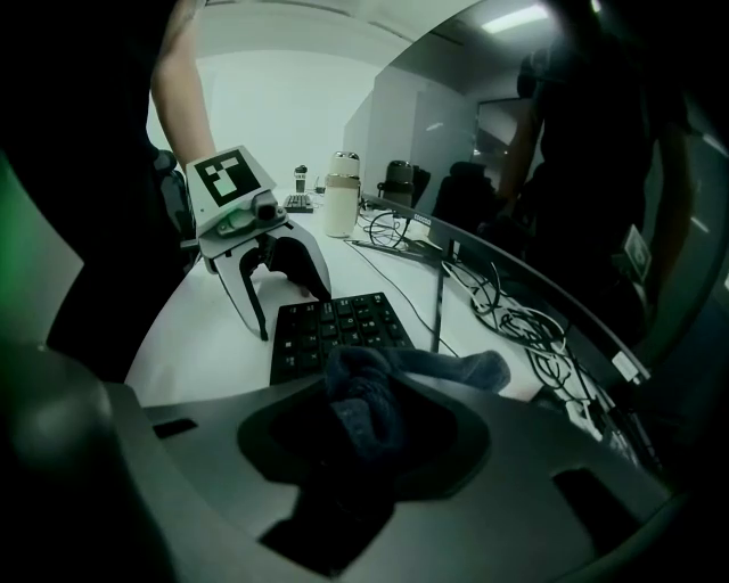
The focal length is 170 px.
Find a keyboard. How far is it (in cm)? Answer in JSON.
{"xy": [310, 330], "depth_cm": 15.7}
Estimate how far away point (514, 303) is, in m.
0.262
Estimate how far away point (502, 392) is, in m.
0.140
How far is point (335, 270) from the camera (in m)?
0.298
